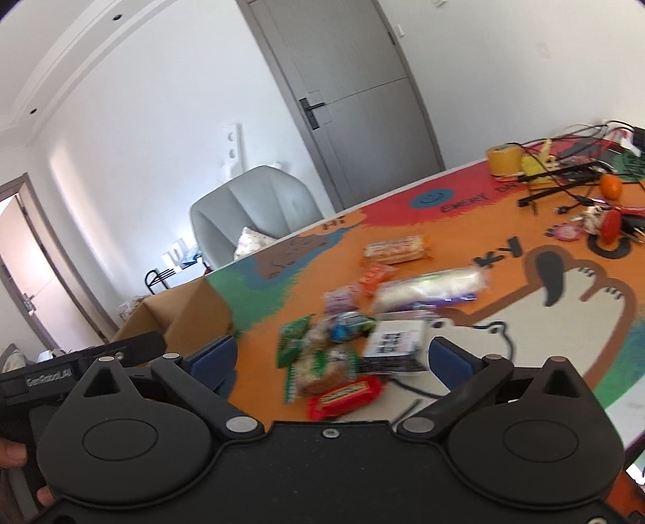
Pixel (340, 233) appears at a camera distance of 23.6 inches.
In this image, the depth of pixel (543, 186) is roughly 16.5 inches.
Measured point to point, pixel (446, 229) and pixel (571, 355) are 11.6 inches apart.
